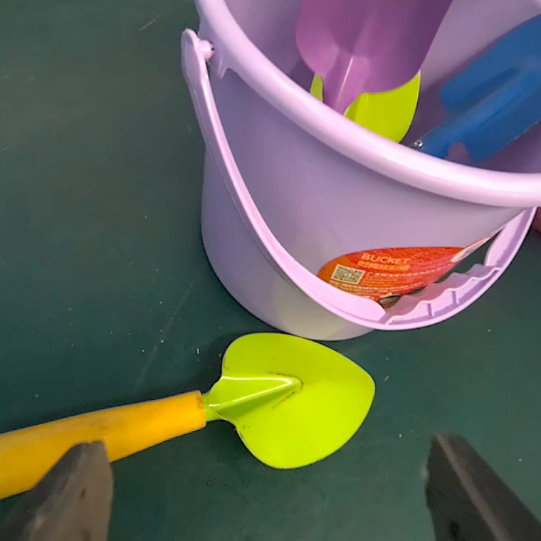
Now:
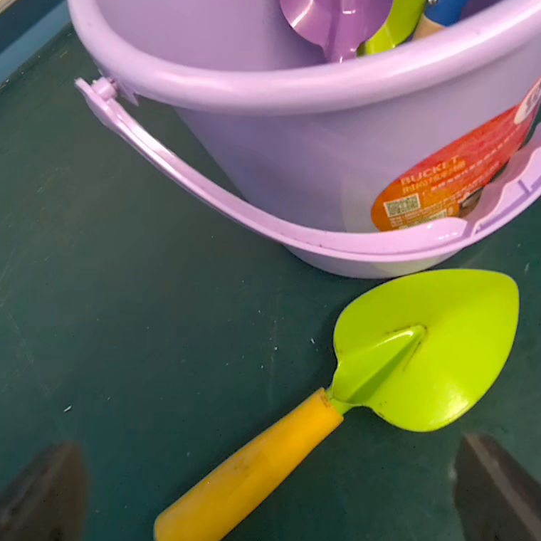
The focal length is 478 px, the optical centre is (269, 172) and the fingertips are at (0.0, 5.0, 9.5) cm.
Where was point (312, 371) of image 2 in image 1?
[188, 375]
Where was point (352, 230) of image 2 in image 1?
[308, 271]
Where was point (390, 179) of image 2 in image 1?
[357, 248]
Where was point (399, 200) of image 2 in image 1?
[349, 269]
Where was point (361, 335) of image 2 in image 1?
[247, 365]
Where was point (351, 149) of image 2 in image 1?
[334, 199]
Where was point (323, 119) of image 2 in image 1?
[327, 160]
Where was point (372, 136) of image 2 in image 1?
[355, 200]
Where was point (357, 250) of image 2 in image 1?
[309, 287]
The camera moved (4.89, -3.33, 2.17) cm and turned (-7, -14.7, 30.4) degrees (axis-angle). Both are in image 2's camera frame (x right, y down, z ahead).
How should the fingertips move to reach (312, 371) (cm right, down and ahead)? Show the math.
Match in image 1: (188, 375)
Lens distortion: small, but non-square pixels can throw off triangulation
Depth by eye ≈ 25.3 cm
Right of the camera ≈ 2.3 cm
Down from the camera ≈ 9.8 cm
Offset = (right, down, depth) - fingertips = (2.3, 9.8, 25.3) - (0.0, 5.0, 9.5) = (2.3, 4.8, 15.8) cm
Between the fingers? no
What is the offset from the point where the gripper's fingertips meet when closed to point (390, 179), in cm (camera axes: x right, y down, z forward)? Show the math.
Match in image 1: (357, 248)
Lens distortion: small
Without the rotation = (357, 248) rotated by (7, 14.7, -30.4) degrees = (500, 102)
Disparity in x = 500 - 390 = 110 px
Pixels from centre = 500 - 269 = 231 px
Depth = (focal length × move right - pixels from centre × move ahead) / disparity = (478 × 4.89 - 231 × 2.17) / 110 = (2337.42 - 501.27) / 110 = 1836.15 / 110 = 16.7 cm
Right of the camera = (x - centre x) × depth / focal length = (390 - 269) × 16.7 / 478 = 4.2 cm
Down from the camera = (y - centre y) × depth / focal length = (179 - 172) × 16.7 / 478 = 0.2 cm
Offset = (right, down, depth) - fingertips = (4.2, 0.2, 16.7) - (0.0, 5.0, 9.5) = (4.2, -4.8, 7.2) cm
Between the fingers? no
